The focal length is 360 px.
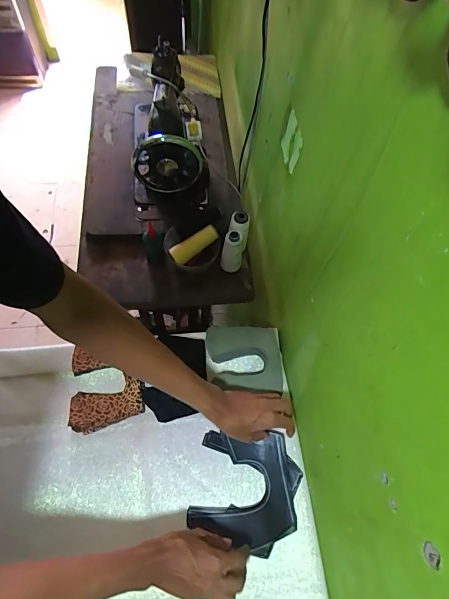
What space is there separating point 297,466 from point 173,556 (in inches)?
10.34

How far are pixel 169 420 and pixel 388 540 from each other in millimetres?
386

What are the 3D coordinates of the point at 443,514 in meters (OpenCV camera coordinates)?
(0.180, 0.177, 0.298)

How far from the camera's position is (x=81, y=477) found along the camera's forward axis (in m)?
0.618

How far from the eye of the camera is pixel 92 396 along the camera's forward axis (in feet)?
2.154

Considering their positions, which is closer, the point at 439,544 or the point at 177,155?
the point at 439,544

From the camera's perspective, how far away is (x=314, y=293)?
0.564 meters

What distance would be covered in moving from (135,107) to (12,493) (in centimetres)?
95.0

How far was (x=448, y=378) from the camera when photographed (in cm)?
27.9

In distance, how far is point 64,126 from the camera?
207.9 cm

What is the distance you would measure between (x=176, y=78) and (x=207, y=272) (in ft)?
1.481

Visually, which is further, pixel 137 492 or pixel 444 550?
pixel 137 492

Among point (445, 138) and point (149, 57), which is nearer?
point (445, 138)

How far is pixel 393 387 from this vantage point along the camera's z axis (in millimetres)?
350

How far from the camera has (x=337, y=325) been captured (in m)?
0.481

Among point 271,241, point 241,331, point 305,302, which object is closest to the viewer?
point 305,302

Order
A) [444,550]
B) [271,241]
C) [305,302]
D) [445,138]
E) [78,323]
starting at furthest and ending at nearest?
[271,241] > [305,302] > [78,323] > [444,550] > [445,138]

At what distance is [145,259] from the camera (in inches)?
32.25

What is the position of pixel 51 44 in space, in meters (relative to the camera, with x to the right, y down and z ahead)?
(-0.962, -1.412, 2.001)

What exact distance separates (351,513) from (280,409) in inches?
6.73

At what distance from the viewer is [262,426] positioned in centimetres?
56.3

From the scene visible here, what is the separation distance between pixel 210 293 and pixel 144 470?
0.374 m

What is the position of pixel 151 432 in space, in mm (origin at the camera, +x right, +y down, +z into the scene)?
(-134, 244, 661)
